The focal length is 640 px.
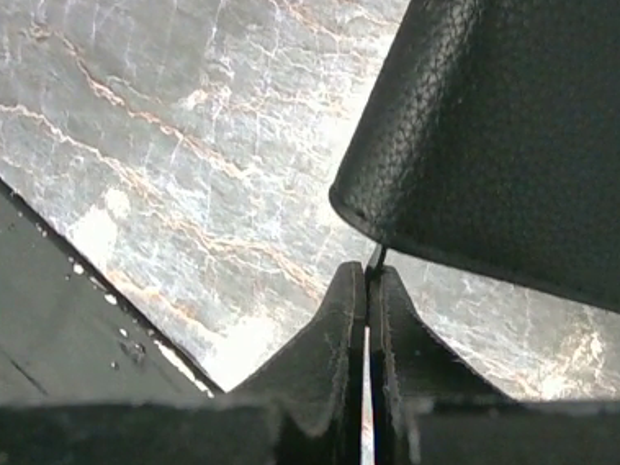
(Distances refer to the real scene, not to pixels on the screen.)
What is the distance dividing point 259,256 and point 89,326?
90mm

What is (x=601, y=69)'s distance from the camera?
0.365 feet

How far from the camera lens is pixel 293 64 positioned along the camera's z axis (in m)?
0.20

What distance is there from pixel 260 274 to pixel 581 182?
0.13 meters

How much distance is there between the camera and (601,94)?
0.372 ft

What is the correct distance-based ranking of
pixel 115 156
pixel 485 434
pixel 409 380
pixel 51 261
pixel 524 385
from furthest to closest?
pixel 51 261, pixel 115 156, pixel 524 385, pixel 409 380, pixel 485 434

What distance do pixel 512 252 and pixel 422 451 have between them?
9.7 cm

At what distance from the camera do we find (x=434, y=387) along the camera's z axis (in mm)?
81

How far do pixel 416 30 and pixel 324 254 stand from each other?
4.37 inches

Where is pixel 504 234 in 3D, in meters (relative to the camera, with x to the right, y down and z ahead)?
(0.039, 0.001, 0.124)

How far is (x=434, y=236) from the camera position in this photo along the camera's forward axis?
4.81 inches

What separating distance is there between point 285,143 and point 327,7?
4.5 centimetres

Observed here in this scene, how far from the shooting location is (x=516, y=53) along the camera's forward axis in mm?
109

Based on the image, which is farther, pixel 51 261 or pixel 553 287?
pixel 51 261

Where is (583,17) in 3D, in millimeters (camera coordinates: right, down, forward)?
(48, -38, 107)

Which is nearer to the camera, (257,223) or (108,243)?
(257,223)

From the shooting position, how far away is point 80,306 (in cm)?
27.1

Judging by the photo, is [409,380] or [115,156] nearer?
[409,380]

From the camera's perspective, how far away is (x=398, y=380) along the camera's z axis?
84 millimetres

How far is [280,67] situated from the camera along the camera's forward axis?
8.05 inches

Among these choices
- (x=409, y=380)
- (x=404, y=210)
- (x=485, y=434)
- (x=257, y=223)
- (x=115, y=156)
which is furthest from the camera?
(x=115, y=156)

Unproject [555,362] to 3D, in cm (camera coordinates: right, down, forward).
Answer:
(7.2, 3.8, 18.4)
